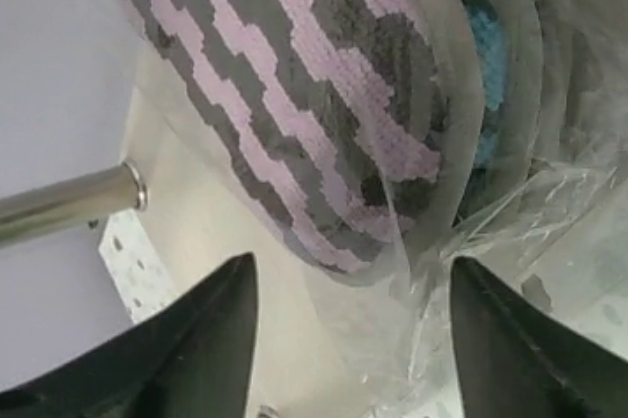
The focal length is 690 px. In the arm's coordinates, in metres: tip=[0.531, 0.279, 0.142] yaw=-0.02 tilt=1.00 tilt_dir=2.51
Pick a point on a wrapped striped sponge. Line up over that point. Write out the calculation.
Wrapped striped sponge: pixel (273, 21)
Where the gripper would land: (364, 270)
Gap right in the image ≈ -0.020 m
Gap up in the image ≈ 0.052 m
Image right, in the arm's axes = (cos(yaw), sin(yaw)) = (cos(-0.02), sin(-0.02)) = (1.000, -0.020)
Image up, in the arm's axes = (-sin(yaw), cos(yaw)) = (0.020, 1.000)
Move = gap right × image right + gap up × image up = -0.020 × (1.000, -0.020) + 0.052 × (0.020, 1.000) = (-0.019, 0.052) m
New position = tip + move = (0.531, 0.279) + (-0.019, 0.052) = (0.512, 0.331) m
Length of the move = √((-0.019)² + 0.052²) = 0.055 m
Already lined up (within 0.02 m)? 0.055 ≥ 0.02, so no
